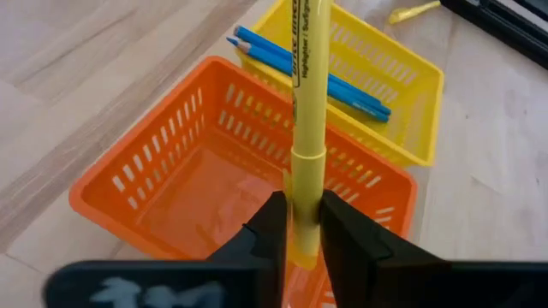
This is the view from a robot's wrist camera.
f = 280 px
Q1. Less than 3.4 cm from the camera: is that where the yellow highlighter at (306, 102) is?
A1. No.

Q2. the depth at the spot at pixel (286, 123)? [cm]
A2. 18.0 cm.

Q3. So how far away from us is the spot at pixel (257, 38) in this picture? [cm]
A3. 17.8 cm.

